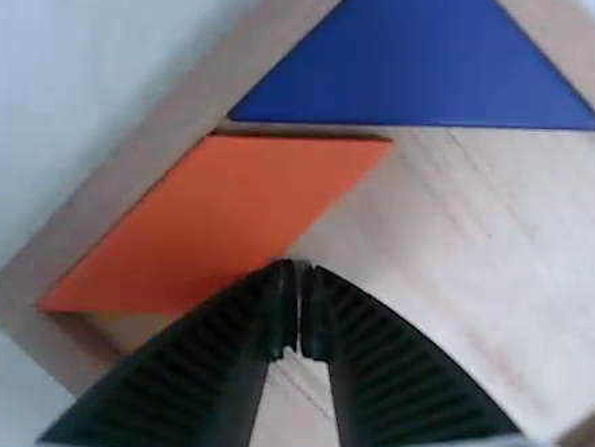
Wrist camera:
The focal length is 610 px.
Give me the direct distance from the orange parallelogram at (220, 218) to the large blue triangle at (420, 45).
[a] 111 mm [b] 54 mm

[b] 54 mm

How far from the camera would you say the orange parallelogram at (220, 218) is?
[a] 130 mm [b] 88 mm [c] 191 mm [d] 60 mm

[a] 130 mm

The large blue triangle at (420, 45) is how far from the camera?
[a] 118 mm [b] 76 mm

[a] 118 mm

